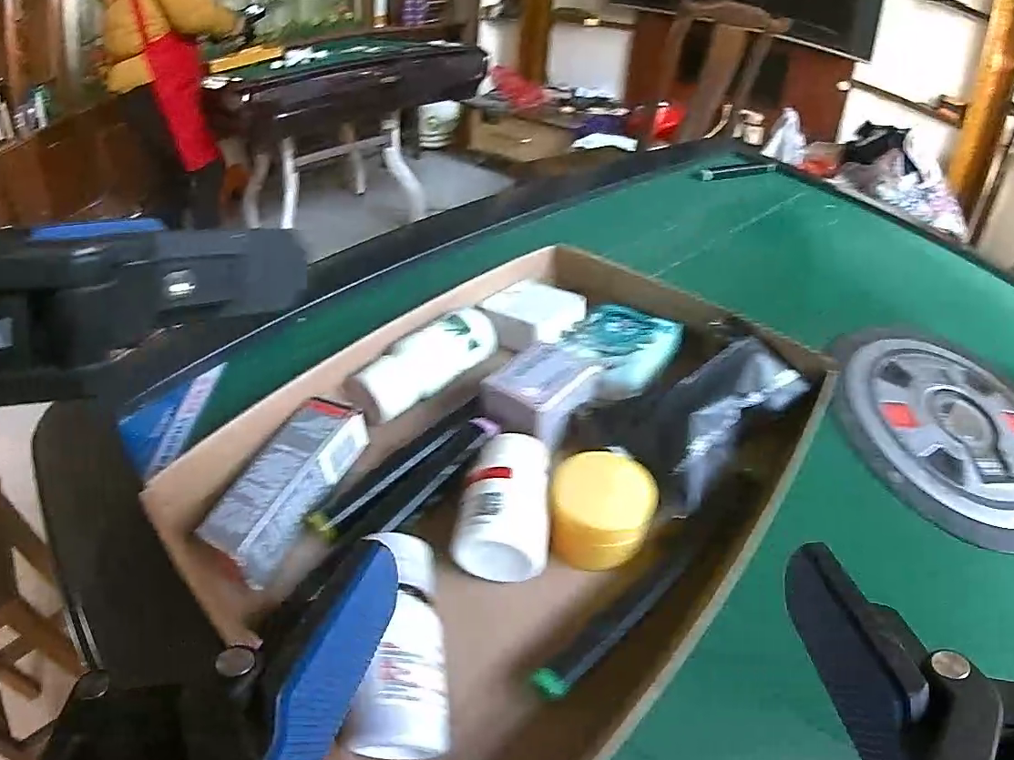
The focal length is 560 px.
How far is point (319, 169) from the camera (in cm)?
248.7
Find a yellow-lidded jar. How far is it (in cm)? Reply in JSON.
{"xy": [604, 510], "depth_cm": 20.6}
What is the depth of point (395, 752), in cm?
13.3
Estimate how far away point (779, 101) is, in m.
2.027
